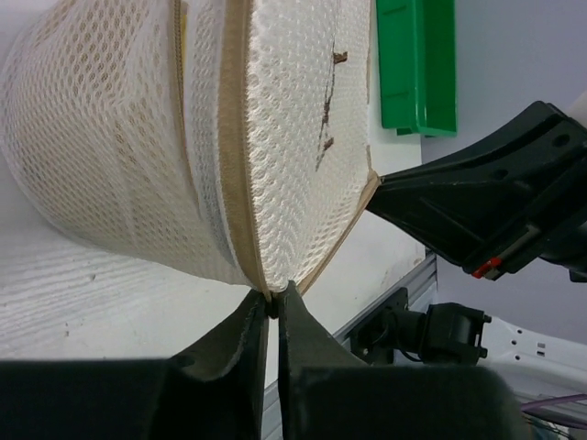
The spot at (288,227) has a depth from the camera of 125 mm.
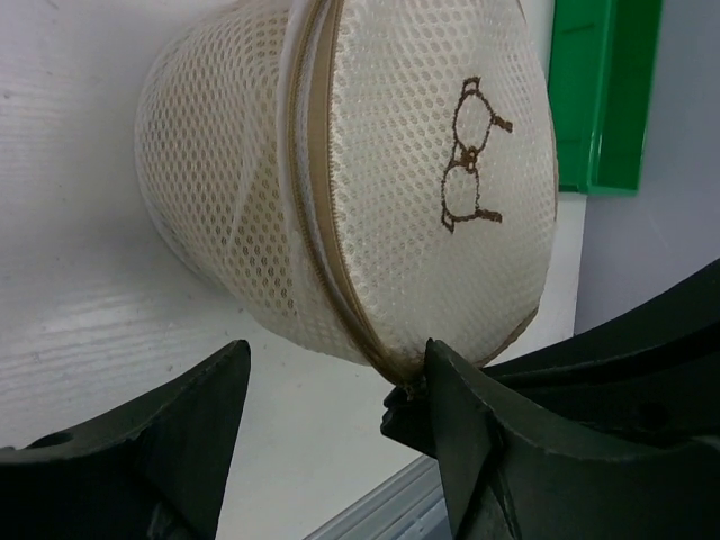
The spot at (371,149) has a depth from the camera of 127 mm.
